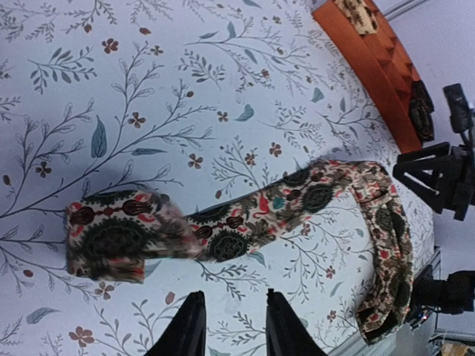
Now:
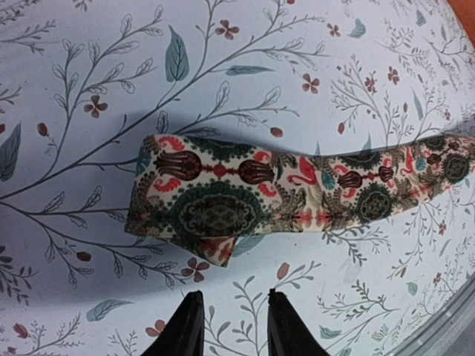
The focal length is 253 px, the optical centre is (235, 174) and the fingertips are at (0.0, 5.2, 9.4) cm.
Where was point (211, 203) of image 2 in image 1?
[105, 234]
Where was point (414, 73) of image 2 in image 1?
[299, 145]
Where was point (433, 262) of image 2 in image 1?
[324, 301]
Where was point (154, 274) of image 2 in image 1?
[75, 291]
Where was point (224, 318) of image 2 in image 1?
[126, 330]
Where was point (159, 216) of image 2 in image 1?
[76, 252]
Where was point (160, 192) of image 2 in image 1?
[74, 237]
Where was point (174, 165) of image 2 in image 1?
[78, 217]
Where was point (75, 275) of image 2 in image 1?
[21, 286]
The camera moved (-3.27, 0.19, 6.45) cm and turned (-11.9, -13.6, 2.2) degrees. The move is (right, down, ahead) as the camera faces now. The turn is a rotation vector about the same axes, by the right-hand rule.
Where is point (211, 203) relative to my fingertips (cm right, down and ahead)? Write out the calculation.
In image 1: (105, 234)
Lens distortion: too large to triangulate
Depth by eye ≈ 10.6 cm
Right of the camera = (x - centre x) · depth / focal length = (211 - 235) · 10.6 / 253 = -1.0 cm
Down from the camera = (y - centre y) · depth / focal length = (203 - 174) · 10.6 / 253 = 1.2 cm
From the fingertips = (right, down, depth) - fingertips = (-1.0, 1.2, 10.6) - (0.0, 5.2, 9.4) = (-1.0, -4.0, 1.2) cm
Would the fingertips close on that exact spot? no
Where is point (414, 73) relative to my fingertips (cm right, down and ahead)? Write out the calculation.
In image 1: (299, 145)
Lens distortion: too large to triangulate
Depth by eye ≈ 18.6 cm
Right of the camera ≈ 17.0 cm
Down from the camera ≈ -9.6 cm
From the fingertips = (right, down, depth) - fingertips = (17.0, -9.6, 18.6) - (0.0, 5.2, 9.4) = (17.0, -14.8, 9.2) cm
Would the fingertips close on that exact spot? no
